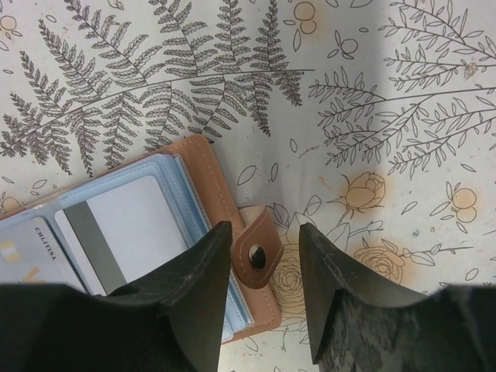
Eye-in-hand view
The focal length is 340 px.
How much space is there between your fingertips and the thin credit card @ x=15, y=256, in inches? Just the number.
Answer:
5.1
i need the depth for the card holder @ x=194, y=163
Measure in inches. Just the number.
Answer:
6.2
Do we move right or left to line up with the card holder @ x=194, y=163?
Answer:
left
